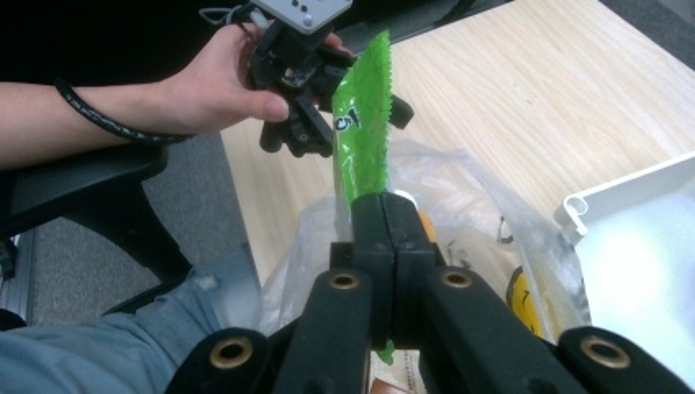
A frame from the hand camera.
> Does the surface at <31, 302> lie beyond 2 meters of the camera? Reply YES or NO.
NO.
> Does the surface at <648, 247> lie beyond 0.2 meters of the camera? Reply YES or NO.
YES.
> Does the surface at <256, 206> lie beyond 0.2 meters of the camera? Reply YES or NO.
YES.
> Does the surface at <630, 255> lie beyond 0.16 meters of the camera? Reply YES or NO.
YES.
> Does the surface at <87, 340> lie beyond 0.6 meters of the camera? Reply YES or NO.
NO.
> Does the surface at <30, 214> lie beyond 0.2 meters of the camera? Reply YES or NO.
YES.
